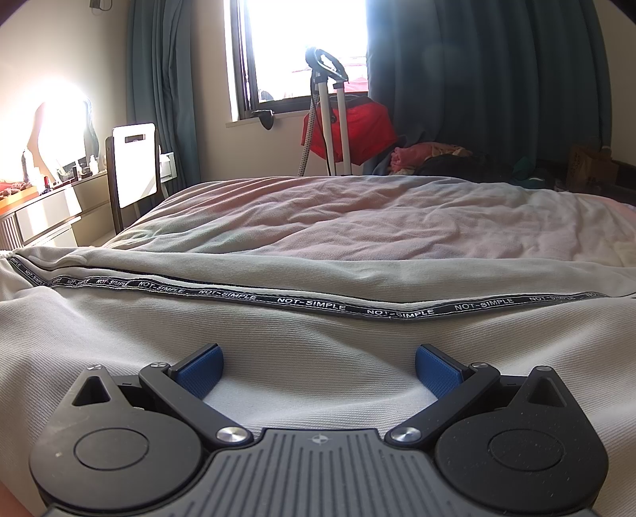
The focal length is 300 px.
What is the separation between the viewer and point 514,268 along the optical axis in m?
0.19

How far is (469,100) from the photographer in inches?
45.38

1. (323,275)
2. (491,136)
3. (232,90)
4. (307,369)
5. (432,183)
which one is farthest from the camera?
(232,90)

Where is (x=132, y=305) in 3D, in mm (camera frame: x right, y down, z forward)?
(-135, 20, 179)

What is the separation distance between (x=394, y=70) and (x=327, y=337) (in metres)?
1.51

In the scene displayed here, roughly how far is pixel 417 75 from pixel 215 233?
4.521 ft

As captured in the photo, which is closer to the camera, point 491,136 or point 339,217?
point 339,217

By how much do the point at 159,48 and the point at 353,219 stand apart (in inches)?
83.71

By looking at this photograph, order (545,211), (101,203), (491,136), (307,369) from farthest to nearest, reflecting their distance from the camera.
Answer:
(491,136) > (101,203) > (545,211) > (307,369)

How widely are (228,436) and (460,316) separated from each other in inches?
5.57

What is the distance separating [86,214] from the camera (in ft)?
3.08

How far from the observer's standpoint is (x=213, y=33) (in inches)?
53.94

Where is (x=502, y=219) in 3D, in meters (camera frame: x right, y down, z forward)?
(0.248, -0.079, 0.345)

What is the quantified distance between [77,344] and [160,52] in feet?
7.22

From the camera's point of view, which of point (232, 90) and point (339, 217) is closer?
point (339, 217)

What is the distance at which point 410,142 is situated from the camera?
49.87 inches

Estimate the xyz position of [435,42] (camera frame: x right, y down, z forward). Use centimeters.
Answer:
(56.9, -116.5, 103.9)

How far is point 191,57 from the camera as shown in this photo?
4.758ft

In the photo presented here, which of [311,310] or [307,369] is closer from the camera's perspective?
[307,369]

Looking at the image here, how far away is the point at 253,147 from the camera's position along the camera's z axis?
5.366 ft

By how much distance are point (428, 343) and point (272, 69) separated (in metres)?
1.94

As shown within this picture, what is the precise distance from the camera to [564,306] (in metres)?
0.14

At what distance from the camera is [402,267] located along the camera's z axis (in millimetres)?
211
